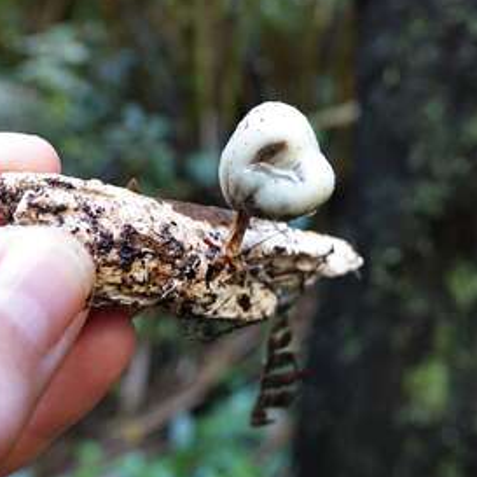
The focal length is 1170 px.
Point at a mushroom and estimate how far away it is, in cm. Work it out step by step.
Position in the image: (273, 168)
Endpoints: (233, 255), (294, 107)
Size in the image = √((294 − 233)² + (255 − 107)²) = 160 px
Physical size ≈ 2.1 cm
Distance from the camera = focal length × physical size ÷ size in the image = 1170 × 2.1 ÷ 160 = 15.4 cm
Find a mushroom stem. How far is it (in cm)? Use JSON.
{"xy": [236, 233], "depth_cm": 16.6}
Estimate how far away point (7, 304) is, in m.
0.136
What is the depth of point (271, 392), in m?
0.183
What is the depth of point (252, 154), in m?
0.153
